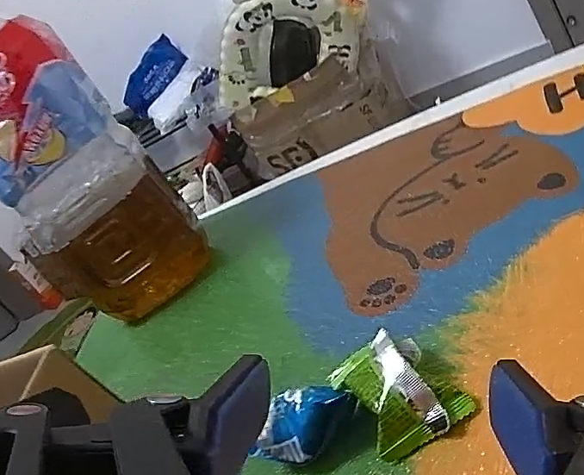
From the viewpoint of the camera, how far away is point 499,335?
27.8 centimetres

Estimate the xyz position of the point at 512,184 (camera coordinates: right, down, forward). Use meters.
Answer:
(0.124, -0.030, 0.349)

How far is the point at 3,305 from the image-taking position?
9.371 feet

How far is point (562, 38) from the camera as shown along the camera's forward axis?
5.622 ft

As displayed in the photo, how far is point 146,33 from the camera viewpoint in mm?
2022

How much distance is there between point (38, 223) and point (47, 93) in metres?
0.10

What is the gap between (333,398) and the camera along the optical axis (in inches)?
10.68

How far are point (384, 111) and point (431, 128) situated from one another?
4.351 feet

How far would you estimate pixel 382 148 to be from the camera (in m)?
0.47

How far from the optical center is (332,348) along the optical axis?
342 millimetres

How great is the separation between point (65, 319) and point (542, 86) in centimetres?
246.3

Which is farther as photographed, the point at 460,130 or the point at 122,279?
the point at 122,279

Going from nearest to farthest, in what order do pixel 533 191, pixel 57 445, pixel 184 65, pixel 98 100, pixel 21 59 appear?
pixel 57 445 < pixel 533 191 < pixel 21 59 < pixel 98 100 < pixel 184 65

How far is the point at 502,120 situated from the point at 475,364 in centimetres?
19.6

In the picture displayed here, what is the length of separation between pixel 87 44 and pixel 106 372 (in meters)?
1.88

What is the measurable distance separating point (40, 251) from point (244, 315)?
17.2cm

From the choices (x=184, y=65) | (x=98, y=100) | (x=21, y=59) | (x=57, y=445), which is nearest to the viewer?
(x=57, y=445)

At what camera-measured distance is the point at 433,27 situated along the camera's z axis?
179.2cm

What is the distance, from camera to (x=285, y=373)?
1.145ft

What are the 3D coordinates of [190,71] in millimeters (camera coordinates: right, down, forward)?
(-336, -533, 2030)

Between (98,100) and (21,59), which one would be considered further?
(98,100)

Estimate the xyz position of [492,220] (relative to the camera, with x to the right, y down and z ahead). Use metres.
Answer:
(0.108, -0.009, 0.338)

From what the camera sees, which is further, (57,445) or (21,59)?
(21,59)
